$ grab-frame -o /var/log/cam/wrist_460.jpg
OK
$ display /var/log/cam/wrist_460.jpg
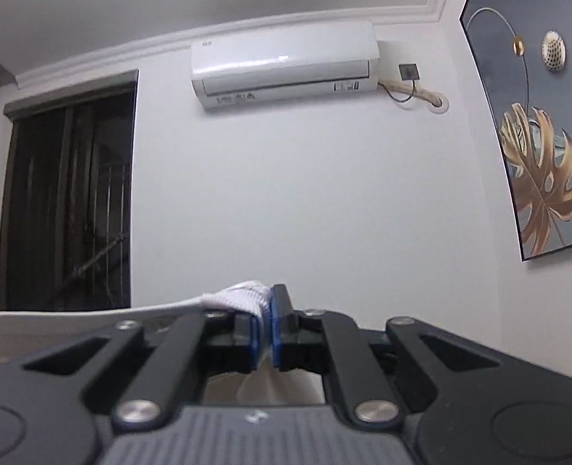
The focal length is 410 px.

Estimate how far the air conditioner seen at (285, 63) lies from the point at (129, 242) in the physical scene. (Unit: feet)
3.6 ft
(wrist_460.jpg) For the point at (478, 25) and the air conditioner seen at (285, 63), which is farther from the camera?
The air conditioner seen at (285, 63)
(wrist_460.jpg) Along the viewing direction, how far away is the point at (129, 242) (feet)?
6.1 ft
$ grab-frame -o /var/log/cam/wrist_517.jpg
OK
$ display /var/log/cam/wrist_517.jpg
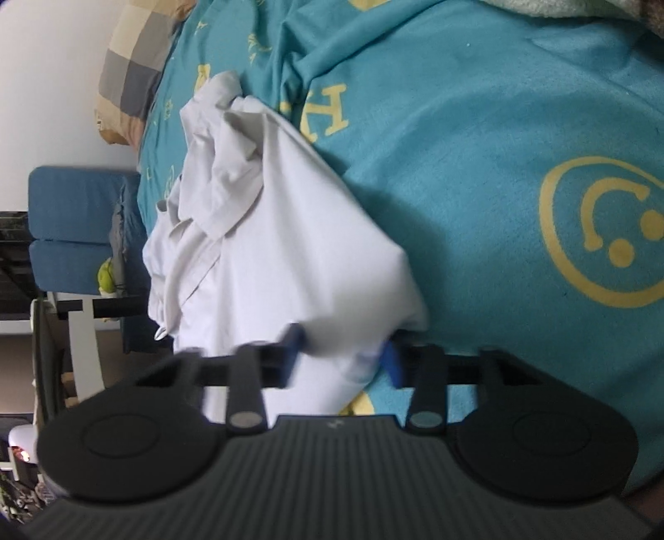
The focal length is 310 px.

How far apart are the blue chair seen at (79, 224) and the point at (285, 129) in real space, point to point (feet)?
4.9 ft
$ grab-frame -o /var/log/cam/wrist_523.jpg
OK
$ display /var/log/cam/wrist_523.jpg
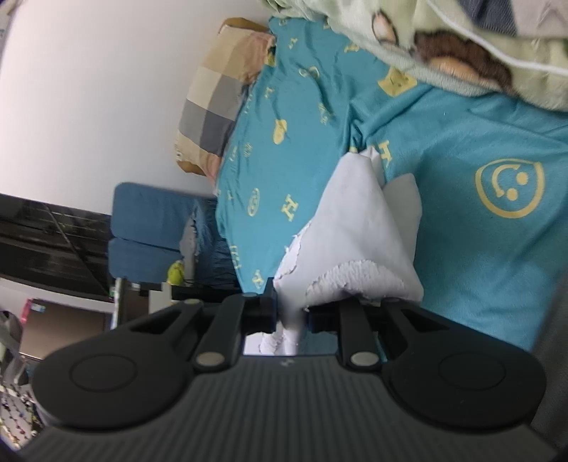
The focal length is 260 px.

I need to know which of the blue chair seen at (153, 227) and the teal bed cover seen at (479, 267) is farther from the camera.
The blue chair
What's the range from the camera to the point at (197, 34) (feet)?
3.5 ft
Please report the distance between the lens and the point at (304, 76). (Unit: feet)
2.0 ft
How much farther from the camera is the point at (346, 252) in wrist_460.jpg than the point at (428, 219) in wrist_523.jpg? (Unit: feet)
4.5 ft
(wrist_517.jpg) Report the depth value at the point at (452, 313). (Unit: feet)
0.5 ft
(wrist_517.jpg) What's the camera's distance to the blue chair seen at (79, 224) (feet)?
3.6 ft
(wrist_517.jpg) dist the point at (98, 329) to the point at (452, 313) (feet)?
6.7 ft
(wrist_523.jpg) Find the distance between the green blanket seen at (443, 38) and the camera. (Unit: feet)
0.5 ft
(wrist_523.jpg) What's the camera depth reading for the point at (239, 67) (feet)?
3.1 ft
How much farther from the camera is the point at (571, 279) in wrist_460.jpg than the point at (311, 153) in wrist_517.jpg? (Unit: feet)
2.6 ft
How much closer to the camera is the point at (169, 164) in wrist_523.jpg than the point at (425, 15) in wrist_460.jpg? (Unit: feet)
1.1 ft
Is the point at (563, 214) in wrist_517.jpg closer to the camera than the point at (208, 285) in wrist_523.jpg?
Yes
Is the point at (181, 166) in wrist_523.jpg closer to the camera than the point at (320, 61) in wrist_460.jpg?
Yes
